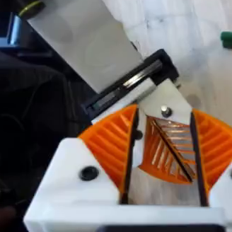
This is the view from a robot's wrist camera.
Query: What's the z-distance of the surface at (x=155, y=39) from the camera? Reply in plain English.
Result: The surface at (x=155, y=39) has a depth from the camera of 460 millimetres.
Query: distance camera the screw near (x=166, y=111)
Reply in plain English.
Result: The screw near (x=166, y=111) appears at a camera distance of 244 millimetres.
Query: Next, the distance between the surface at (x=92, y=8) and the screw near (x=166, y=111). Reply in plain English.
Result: The distance of the surface at (x=92, y=8) from the screw near (x=166, y=111) is about 110 millimetres.
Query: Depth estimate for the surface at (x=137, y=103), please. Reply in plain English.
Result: The estimated depth of the surface at (x=137, y=103) from the camera is 254 millimetres.
